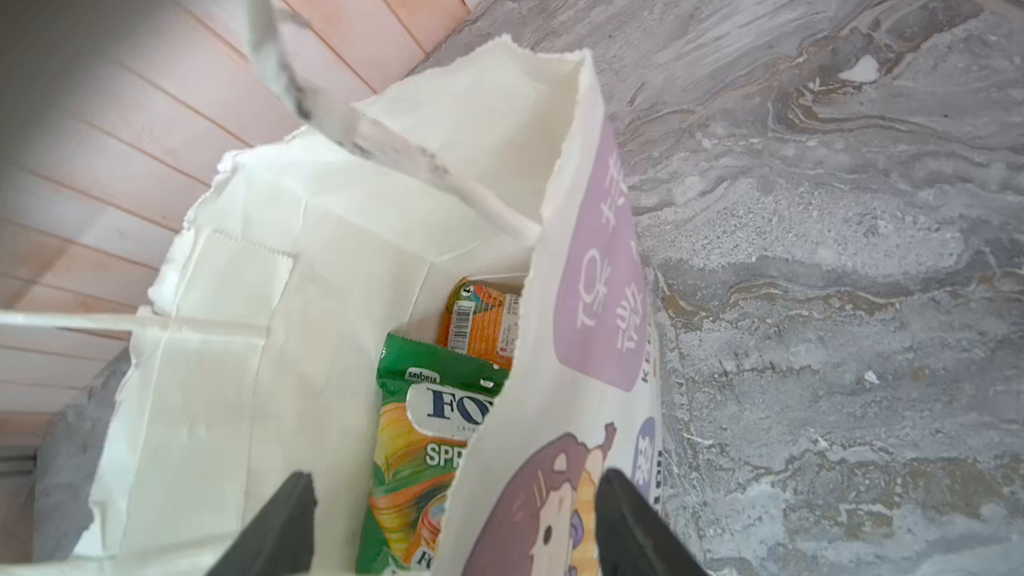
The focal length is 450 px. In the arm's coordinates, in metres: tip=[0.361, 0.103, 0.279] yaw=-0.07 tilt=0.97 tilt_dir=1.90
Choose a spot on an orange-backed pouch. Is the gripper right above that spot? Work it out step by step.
Orange-backed pouch: pixel (482, 317)
Spot straight below the gripper: (658, 463)
Error right in the image ≈ -0.086 m
Error up in the image ≈ 0.085 m
Image right, in the arm's axes = (cos(yaw), sin(yaw)) = (cos(-0.07), sin(-0.07)) = (0.998, -0.070)
Image up, in the arm's axes = (-sin(yaw), cos(yaw)) = (0.070, 0.998)
Move = error right × image right + error up × image up = -0.086 × (0.998, -0.070) + 0.085 × (0.070, 0.998) = (-0.080, 0.091) m
New position = tip + move = (0.361, 0.103) + (-0.080, 0.091) = (0.281, 0.194) m
Distance to move = √((-0.080)² + 0.091²) = 0.121 m
Lined up (within 0.02 m)? 0.121 ≥ 0.02, so no
